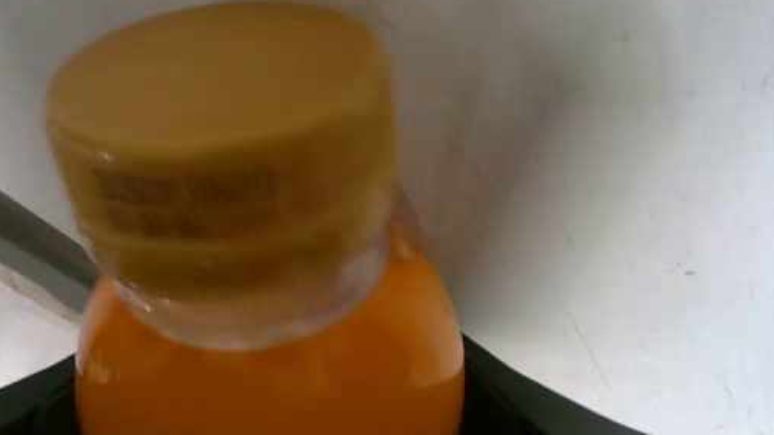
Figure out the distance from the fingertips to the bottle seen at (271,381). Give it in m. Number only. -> 0.070
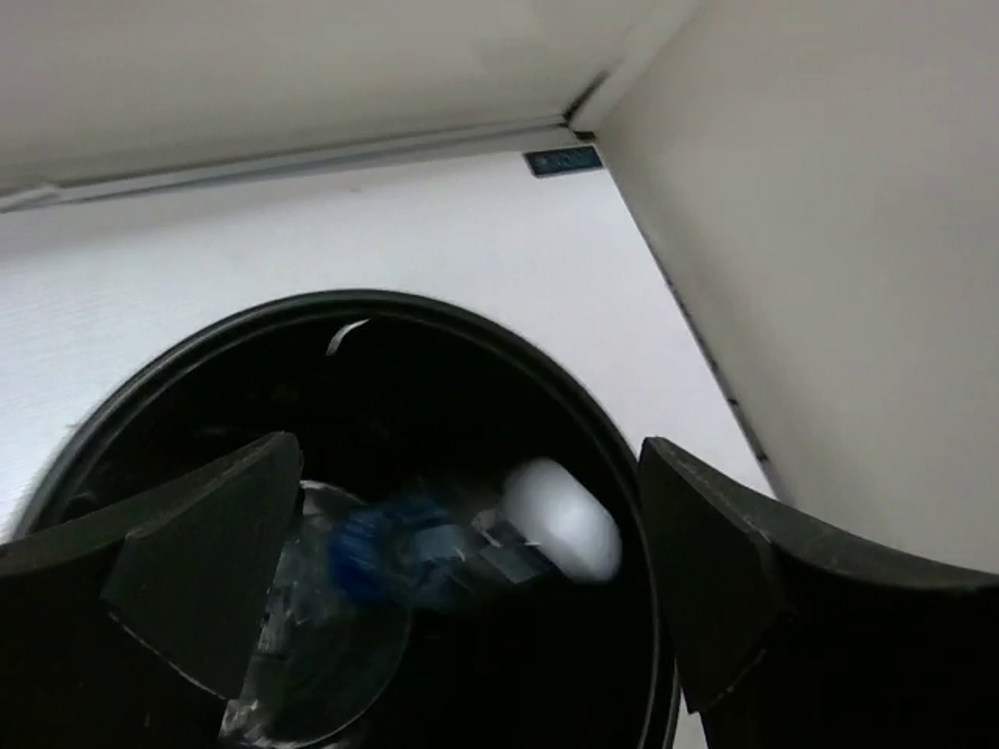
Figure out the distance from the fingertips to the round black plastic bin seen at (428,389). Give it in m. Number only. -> 0.149
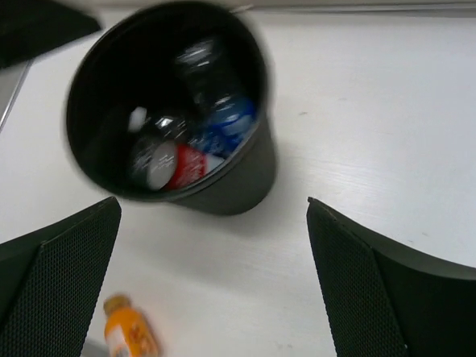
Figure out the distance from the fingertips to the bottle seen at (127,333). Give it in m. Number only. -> 0.418
